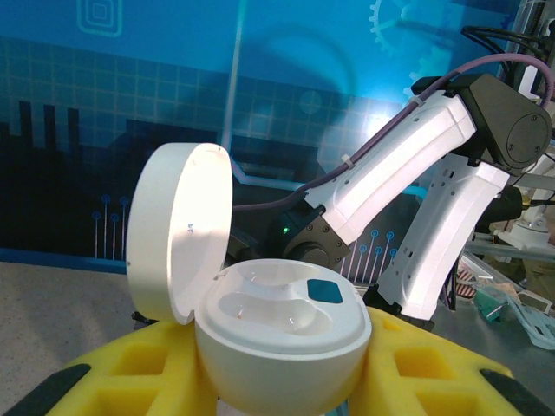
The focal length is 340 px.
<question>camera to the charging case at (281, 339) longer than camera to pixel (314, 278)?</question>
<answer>No.</answer>
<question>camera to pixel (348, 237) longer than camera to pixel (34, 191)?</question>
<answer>No.</answer>
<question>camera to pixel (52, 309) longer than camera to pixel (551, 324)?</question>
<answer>No.</answer>
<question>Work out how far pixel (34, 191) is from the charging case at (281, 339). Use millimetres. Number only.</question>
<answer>787</answer>
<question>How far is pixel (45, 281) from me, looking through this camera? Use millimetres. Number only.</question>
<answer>600</answer>
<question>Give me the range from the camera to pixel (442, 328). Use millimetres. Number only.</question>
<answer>651</answer>
